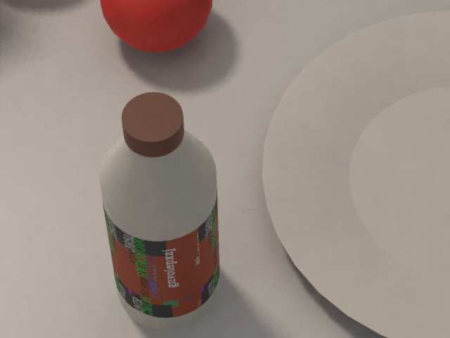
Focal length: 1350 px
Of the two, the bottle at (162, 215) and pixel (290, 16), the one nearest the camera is the bottle at (162, 215).
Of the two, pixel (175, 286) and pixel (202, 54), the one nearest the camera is pixel (175, 286).
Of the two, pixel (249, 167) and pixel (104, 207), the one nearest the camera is pixel (104, 207).
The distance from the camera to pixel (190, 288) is 0.744 m.
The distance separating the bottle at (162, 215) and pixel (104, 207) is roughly 0.041 m.
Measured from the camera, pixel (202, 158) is 0.688 m away.
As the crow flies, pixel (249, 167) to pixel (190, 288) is 0.121 m.
